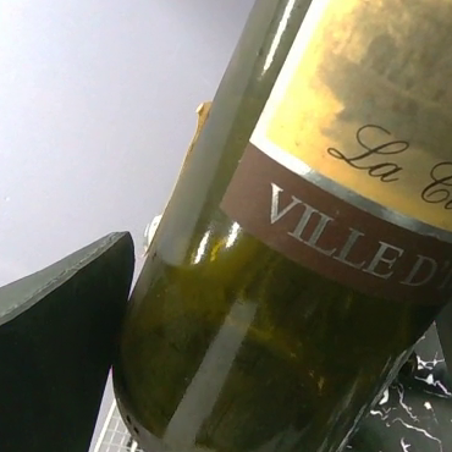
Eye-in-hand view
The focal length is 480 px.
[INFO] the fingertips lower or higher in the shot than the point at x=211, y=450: higher
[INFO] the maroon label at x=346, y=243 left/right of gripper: right
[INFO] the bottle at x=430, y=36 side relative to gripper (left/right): right
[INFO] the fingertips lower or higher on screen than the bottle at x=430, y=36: lower
